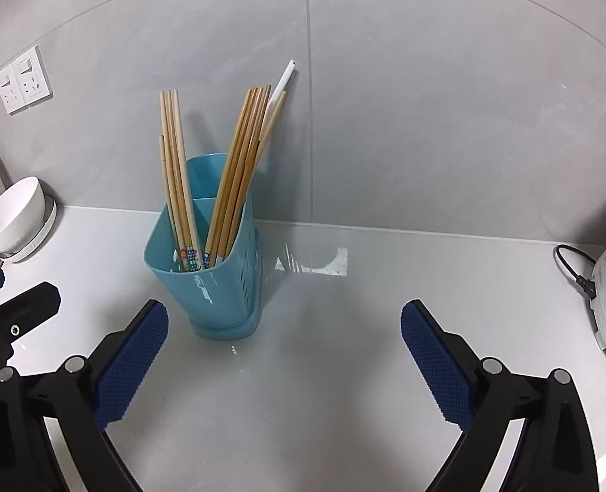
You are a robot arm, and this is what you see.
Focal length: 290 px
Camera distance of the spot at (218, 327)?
28.1 centimeters
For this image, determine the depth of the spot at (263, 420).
24.3 centimeters
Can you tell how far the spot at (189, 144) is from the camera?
32.1 centimeters
